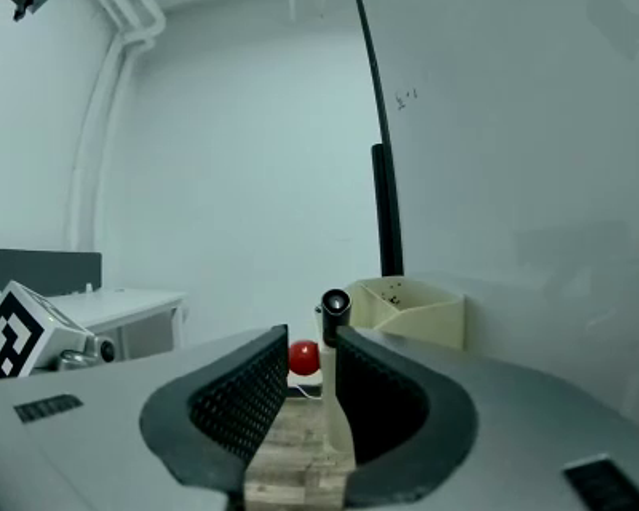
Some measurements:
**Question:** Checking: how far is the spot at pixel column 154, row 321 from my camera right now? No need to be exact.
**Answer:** 1.6m

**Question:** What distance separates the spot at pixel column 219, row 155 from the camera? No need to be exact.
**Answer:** 1.6m

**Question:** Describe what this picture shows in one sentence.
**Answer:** A wide-angle gripper view shows two dark jaws in front of a red ball, a dark cylindrical object and a cream-coloured open container, with a white table and pale walls behind.

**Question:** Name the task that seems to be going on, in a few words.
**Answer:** Reaching toward or handling a dark cylindrical object

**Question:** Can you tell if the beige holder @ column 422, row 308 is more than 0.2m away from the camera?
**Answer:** no

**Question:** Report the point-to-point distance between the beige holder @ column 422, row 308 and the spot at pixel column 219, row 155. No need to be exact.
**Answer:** 1.8m

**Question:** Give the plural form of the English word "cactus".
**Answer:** Cacti or cactuses

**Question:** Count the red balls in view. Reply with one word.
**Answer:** One

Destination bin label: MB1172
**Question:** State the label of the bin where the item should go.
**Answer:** MB1172

